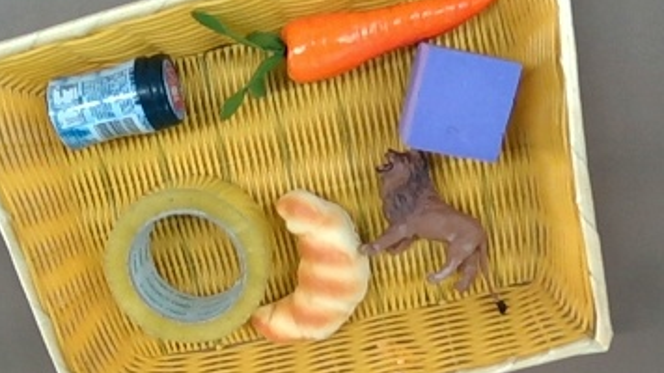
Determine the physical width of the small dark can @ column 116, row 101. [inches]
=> 1.8 in
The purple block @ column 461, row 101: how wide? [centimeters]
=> 6.4 cm
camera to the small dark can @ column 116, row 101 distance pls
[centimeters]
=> 45.9 cm
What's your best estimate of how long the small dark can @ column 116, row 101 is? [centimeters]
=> 8.5 cm
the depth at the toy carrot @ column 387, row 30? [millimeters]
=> 459 mm
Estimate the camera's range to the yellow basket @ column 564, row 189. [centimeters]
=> 46.4 cm
